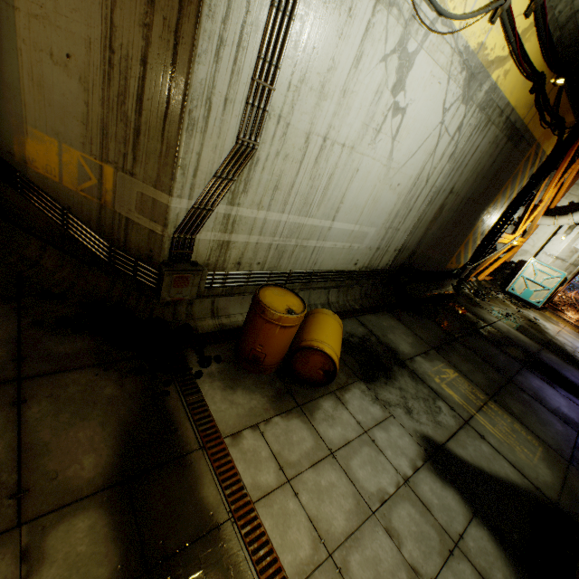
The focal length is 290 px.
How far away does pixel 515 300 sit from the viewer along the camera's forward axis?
14.4 metres

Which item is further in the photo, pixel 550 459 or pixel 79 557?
pixel 550 459

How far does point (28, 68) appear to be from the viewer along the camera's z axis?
138 inches

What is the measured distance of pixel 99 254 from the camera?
13.8ft

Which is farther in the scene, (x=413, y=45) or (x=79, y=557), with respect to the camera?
(x=413, y=45)

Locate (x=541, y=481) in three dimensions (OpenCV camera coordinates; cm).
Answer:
(412, 314, 473)

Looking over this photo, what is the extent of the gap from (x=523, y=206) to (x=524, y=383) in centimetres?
746

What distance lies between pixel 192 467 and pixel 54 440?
1.35m

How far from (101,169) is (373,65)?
12.9 feet

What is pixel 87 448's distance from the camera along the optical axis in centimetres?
288

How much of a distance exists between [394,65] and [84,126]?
431 centimetres

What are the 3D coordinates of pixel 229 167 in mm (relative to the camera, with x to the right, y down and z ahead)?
(-773, -1564, 3721)

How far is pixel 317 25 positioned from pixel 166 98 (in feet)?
6.37

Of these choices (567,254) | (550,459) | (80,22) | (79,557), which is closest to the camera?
(79,557)

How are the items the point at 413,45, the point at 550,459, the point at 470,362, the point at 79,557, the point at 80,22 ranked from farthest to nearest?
1. the point at 470,362
2. the point at 550,459
3. the point at 413,45
4. the point at 80,22
5. the point at 79,557

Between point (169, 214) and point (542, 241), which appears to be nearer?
point (169, 214)

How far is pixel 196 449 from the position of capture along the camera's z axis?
3.24m

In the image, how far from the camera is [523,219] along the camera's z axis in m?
12.5

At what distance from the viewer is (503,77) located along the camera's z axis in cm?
583

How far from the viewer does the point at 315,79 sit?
370 centimetres

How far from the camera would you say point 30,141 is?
12.8ft

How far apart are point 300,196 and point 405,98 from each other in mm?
2349

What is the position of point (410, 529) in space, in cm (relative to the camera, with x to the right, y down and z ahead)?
(140, 278, 335)
